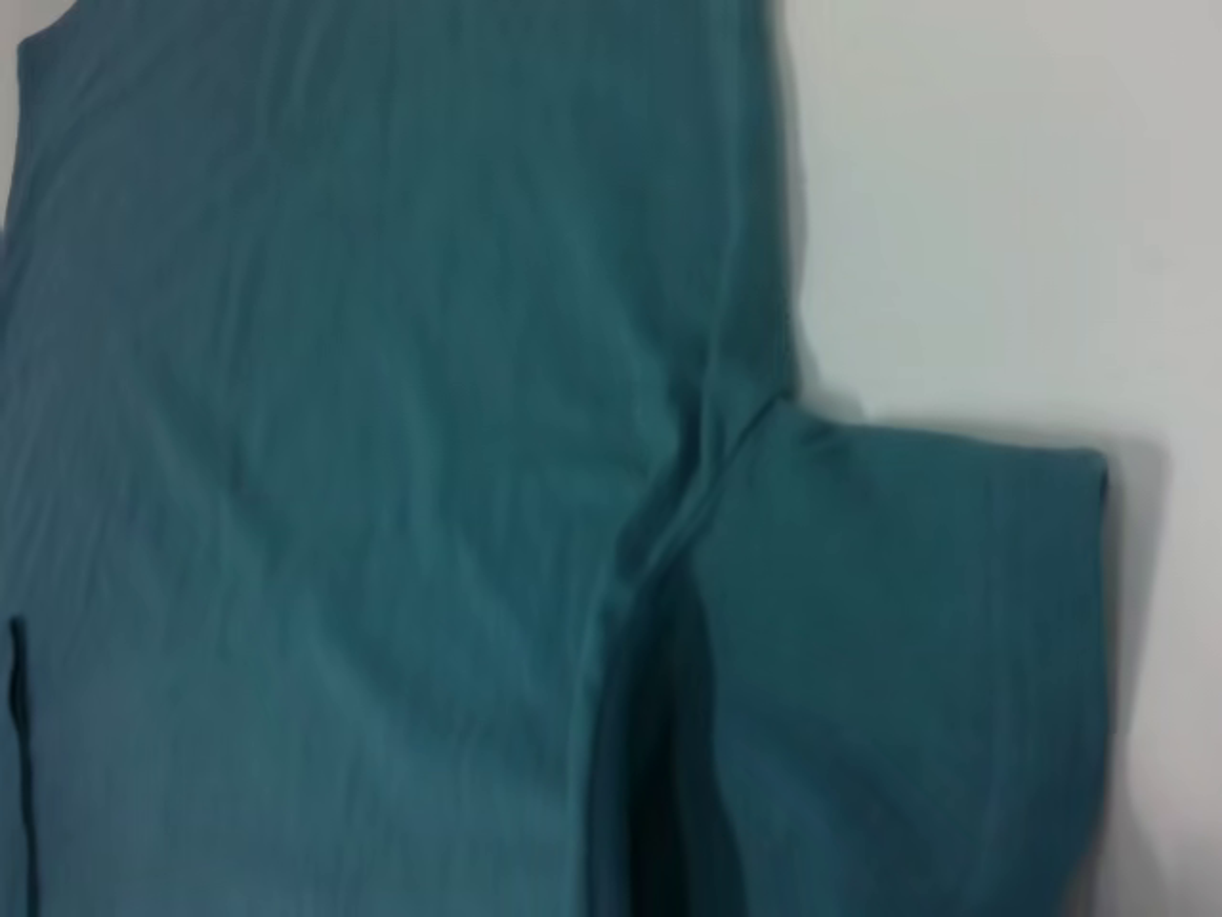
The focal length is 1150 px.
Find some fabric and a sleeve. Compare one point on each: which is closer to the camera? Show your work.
Fabric: pixel (447, 581), depth ~ 33.6 cm
Sleeve: pixel (892, 640), depth ~ 23.8 cm
Compare the depths: 23.8 < 33.6
Closer to the camera: sleeve
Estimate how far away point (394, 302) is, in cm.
39.3
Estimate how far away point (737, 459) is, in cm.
27.4
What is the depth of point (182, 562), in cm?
44.3
